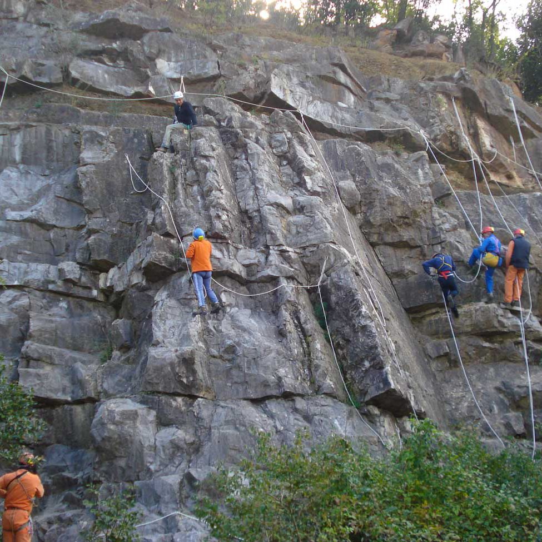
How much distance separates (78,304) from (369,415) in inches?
256

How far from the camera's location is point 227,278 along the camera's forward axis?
12.9 m

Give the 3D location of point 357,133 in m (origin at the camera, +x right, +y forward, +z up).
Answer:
(2.58, 19.09, 4.08)

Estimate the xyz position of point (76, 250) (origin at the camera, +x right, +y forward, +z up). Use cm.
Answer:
(-437, 1443, 46)

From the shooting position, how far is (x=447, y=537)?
7.54m

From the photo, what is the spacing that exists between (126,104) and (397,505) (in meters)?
14.7

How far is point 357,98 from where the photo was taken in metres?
21.1

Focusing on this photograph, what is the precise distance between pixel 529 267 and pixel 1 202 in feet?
41.5

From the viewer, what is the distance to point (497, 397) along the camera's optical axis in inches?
531

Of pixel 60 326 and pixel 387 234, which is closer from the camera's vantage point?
pixel 60 326

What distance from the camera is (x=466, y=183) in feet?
61.7

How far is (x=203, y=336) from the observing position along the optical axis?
11805 mm

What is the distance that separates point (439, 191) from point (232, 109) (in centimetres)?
601

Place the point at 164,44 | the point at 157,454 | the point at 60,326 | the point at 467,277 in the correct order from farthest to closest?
1. the point at 164,44
2. the point at 467,277
3. the point at 60,326
4. the point at 157,454

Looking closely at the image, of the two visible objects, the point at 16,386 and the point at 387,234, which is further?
the point at 387,234

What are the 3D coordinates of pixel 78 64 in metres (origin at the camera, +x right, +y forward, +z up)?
(-5.76, 19.22, 6.17)

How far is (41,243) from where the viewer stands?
47.8 ft

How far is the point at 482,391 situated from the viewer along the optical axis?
13.6 m

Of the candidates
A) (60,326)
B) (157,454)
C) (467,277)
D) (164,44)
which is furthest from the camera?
(164,44)

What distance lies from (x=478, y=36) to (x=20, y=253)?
19.8m

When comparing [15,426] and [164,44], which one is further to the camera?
[164,44]

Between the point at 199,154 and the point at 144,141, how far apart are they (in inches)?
94.2

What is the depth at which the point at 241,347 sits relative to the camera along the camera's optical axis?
11727 mm
